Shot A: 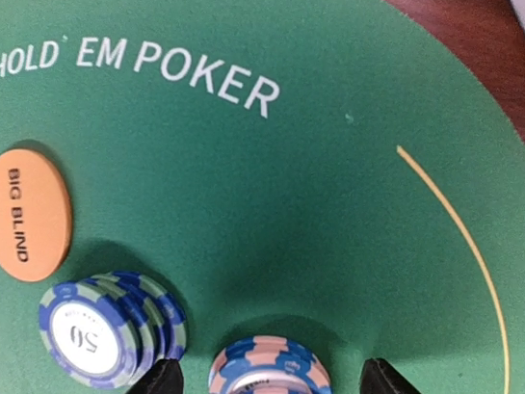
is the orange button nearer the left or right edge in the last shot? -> left
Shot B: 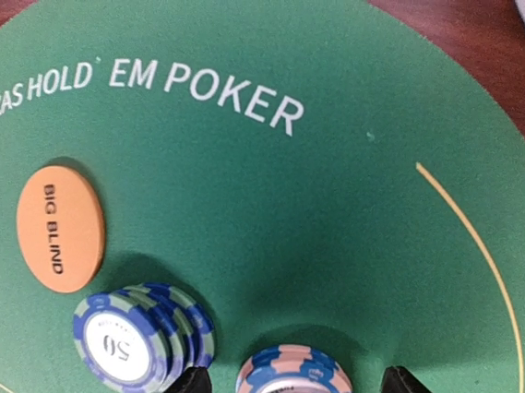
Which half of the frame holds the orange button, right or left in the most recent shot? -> left
